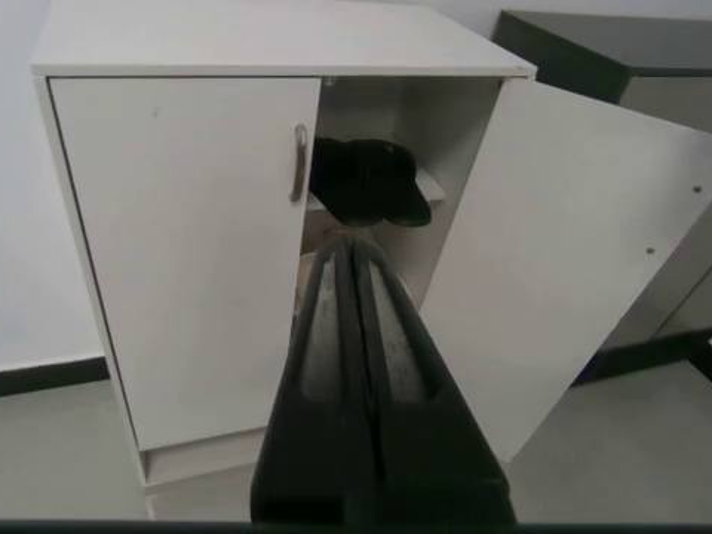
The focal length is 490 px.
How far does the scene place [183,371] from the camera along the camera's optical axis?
0.686 meters

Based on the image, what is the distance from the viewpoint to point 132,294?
55.8 cm

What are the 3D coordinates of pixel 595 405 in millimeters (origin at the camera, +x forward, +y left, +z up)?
(1272, -599, -350)

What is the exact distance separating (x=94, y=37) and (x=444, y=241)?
526 mm

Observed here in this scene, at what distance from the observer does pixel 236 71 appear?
17.43 inches

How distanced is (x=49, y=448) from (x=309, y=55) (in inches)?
35.92

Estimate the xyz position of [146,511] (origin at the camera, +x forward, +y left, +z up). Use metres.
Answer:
(0.858, 0.391, -0.455)

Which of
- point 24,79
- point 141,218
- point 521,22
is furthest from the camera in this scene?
point 521,22

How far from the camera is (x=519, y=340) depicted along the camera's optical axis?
30.29 inches

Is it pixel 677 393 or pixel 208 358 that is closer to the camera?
pixel 208 358

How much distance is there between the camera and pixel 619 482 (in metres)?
1.144

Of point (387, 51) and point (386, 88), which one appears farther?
point (386, 88)

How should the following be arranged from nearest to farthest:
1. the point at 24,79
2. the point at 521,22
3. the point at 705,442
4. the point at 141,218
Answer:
1. the point at 141,218
2. the point at 24,79
3. the point at 521,22
4. the point at 705,442

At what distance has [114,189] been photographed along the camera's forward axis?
46.7 cm

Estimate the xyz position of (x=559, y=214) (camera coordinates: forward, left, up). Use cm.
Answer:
(64.1, -25.7, 6.7)

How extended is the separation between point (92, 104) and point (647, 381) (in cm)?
145.8

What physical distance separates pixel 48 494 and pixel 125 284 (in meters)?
0.597

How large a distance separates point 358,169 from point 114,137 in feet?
1.231

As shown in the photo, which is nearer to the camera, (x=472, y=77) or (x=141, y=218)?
(x=141, y=218)

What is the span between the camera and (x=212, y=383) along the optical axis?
732mm

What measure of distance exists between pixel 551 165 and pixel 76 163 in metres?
0.533

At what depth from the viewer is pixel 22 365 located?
3.086ft

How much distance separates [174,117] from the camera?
0.448 metres
